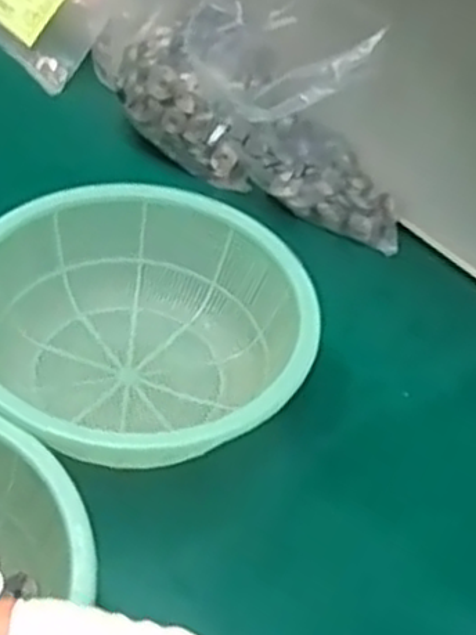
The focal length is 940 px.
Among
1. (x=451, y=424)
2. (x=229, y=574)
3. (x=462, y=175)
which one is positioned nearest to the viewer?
(x=229, y=574)

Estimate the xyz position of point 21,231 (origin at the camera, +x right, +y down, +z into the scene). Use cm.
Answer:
(-12.7, -5.0, 53.8)

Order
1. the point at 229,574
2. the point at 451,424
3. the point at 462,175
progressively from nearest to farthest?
the point at 229,574 < the point at 451,424 < the point at 462,175

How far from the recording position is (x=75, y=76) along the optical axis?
71.8 centimetres

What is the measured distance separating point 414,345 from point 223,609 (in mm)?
208

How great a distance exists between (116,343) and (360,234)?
0.607ft

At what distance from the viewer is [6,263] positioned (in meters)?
0.537

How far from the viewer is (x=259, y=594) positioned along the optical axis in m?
0.449

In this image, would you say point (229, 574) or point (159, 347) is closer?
point (229, 574)

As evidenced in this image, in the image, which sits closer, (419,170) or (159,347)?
(159,347)

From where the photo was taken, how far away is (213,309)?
0.560 meters

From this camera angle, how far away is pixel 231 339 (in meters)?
0.546

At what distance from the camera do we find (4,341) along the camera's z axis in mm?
513

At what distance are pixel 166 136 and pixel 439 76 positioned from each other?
181mm

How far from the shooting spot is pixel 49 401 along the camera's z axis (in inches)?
19.58

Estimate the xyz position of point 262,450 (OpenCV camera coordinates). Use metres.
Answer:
(0.012, 0.070, 0.502)

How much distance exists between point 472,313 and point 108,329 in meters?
0.225

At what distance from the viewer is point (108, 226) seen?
554 mm

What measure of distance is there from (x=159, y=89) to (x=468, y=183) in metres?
0.209

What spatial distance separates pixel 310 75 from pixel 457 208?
0.472 ft

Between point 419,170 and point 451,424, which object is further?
point 419,170

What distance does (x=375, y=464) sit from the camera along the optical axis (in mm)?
503

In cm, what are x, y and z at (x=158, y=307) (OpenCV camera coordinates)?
(-4.9, -0.6, 56.5)
